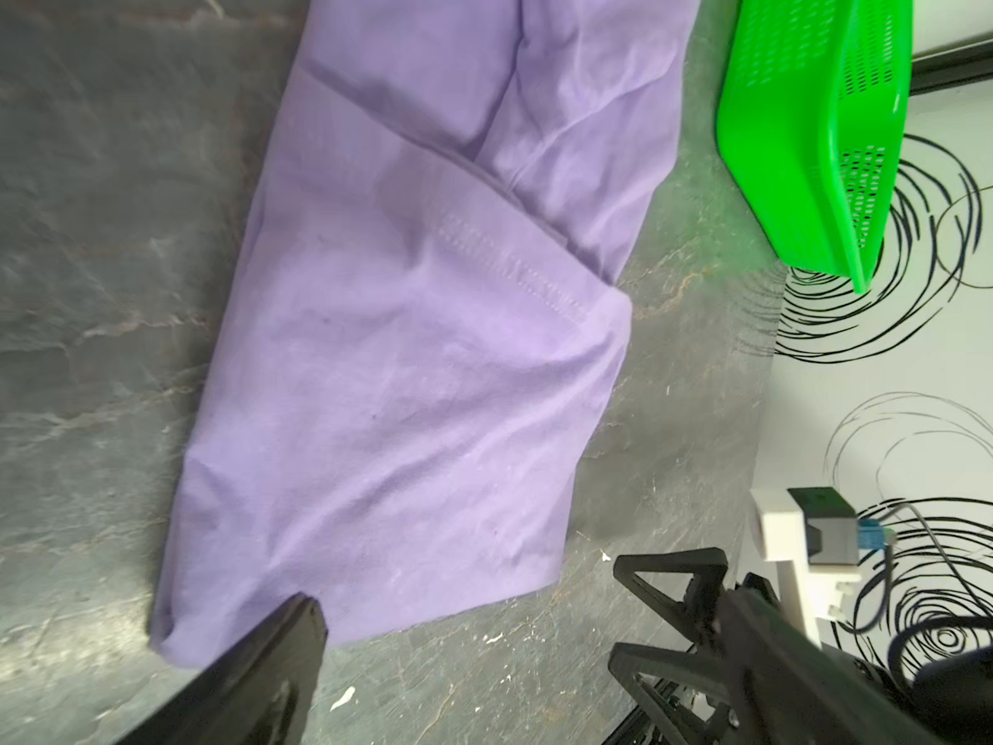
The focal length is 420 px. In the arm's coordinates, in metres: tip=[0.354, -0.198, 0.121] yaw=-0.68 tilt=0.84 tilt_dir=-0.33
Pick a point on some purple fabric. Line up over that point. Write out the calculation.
Purple fabric: at (419, 357)
Going straight down, the gripper lands at: (349, 485)
Gap right in the image ≈ 0.029 m
Gap up in the image ≈ 0.041 m
Image right, in the arm's axes = (cos(yaw), sin(yaw)) = (cos(-0.68), sin(-0.68)) = (0.778, -0.629)
Image up, in the arm's axes = (-sin(yaw), cos(yaw)) = (0.629, 0.778)
Move = gap right × image right + gap up × image up = 0.029 × (0.778, -0.629) + 0.041 × (0.629, 0.778) = (0.048, 0.014) m
Goal = tip + move = (0.354, -0.198) + (0.048, 0.014) = (0.402, -0.184) m
Distance to move = √(0.048² + 0.014²) = 0.050 m
Lined up already (within 0.02 m)? 0.050 ≥ 0.02, so no
